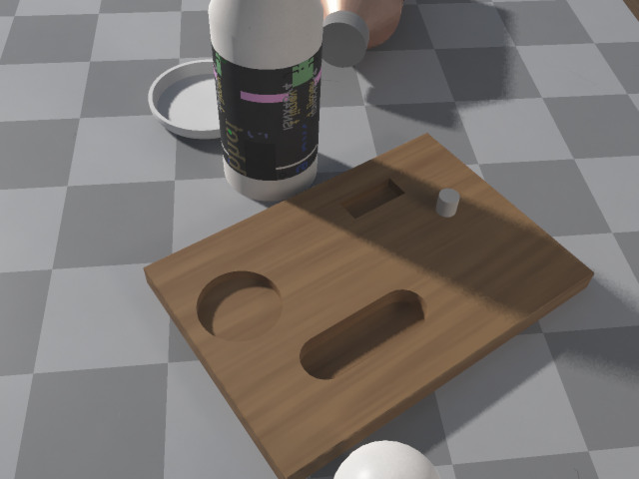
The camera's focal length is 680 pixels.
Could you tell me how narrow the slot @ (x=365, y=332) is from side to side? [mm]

21

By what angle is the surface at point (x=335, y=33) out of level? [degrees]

90

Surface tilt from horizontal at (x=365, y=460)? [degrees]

36

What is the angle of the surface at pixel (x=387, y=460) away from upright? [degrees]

69

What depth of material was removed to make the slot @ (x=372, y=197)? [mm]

6

